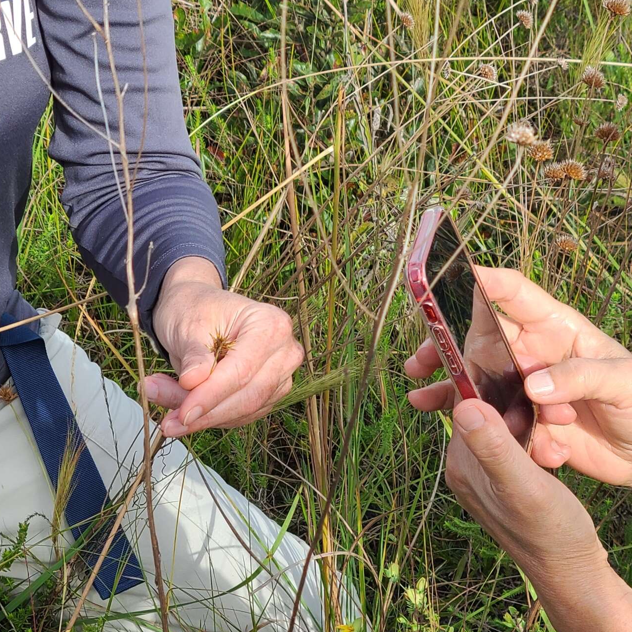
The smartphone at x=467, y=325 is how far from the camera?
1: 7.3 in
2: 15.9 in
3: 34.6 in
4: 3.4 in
3

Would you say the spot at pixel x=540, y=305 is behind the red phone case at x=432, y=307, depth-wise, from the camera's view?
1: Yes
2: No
1

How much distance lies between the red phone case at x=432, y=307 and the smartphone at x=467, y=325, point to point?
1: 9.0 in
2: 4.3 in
2

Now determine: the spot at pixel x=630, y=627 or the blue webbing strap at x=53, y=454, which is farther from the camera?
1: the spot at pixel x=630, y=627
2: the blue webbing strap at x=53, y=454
2

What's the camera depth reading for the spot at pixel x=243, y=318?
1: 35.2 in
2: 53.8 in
1

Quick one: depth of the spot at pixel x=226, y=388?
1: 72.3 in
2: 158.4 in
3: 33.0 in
3

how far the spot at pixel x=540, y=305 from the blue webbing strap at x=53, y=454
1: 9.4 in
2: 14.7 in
2

